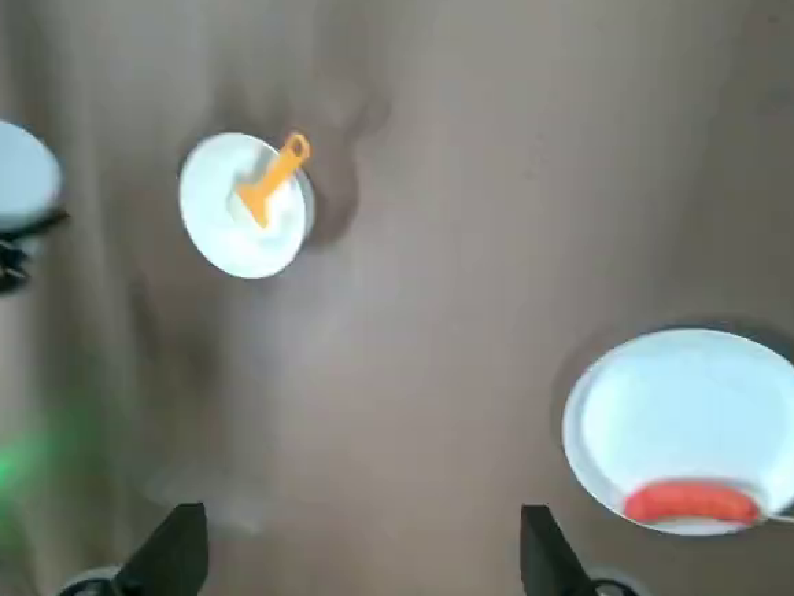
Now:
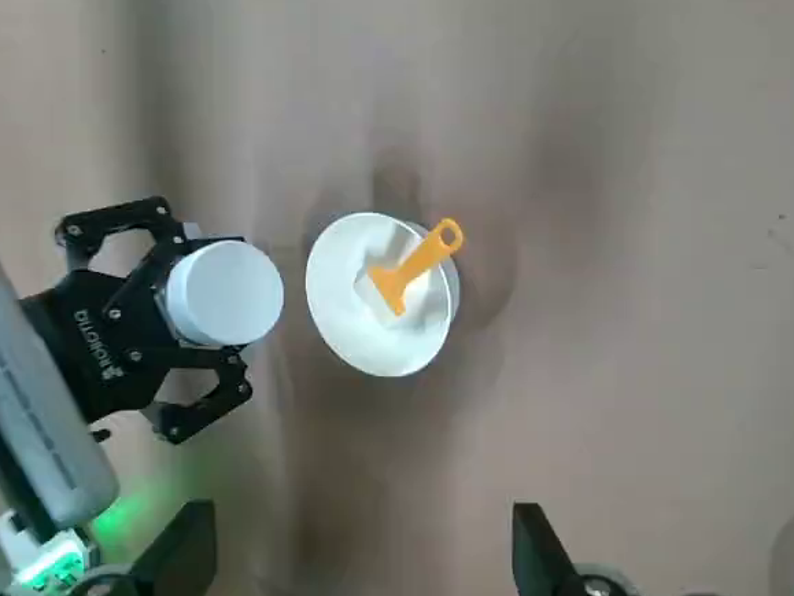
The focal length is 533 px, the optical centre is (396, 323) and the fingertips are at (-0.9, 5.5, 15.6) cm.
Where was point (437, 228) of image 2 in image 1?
[289, 142]
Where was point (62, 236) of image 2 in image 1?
out of view
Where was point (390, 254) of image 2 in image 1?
[255, 174]
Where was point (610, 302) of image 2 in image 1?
[430, 207]
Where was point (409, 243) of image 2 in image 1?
[269, 162]
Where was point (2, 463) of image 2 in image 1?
out of view
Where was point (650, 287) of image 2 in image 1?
[456, 194]
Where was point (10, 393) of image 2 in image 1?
out of view
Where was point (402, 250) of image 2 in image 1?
[264, 169]
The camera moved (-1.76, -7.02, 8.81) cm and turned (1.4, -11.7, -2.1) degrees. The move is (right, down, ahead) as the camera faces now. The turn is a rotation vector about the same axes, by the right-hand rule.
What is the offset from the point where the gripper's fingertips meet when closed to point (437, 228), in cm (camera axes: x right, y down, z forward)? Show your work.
Match in image 1: (289, 142)
Lens distortion: small
Corrected for the turn = (289, 142) rotated by (-1.4, 11.7, 2.1) degrees = (406, 158)
Shift in y = 158 - 228 = -70 px
Pixels from centre = 158 - 323 = -165 px
Depth = (focal length × move down - pixels from centre × move ahead) / shift = (533 × (-7.02) - (-165) × 8.81) / (-70) = (-3741.66 - (-1453.65)) / (-70) = -2288.01 / (-70) = 32.7 cm
Right of the camera = (x - centre x) × depth / focal length = (437 - 396) × 32.7 / 533 = 2.5 cm
Down from the camera = (y - centre y) × depth / focal length = (228 - 323) × 32.7 / 533 = -5.8 cm
From the fingertips = (right, down, depth) - fingertips = (2.5, -5.8, 32.7) - (-0.9, 5.5, 15.6) = (3.4, -11.3, 17.1) cm
Would the fingertips close on that exact spot? no
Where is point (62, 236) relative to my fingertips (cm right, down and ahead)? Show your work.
Match in image 1: out of view, so can't triangulate
Estimated depth ≈ 26.6 cm
Right of the camera ≈ -16.9 cm
Down from the camera ≈ -4.4 cm
From the fingertips = (right, down, depth) - fingertips = (-16.9, -4.4, 26.6) - (-0.9, 5.5, 15.6) = (-16.0, -9.9, 11.0) cm
Would the fingertips close on that exact spot? no
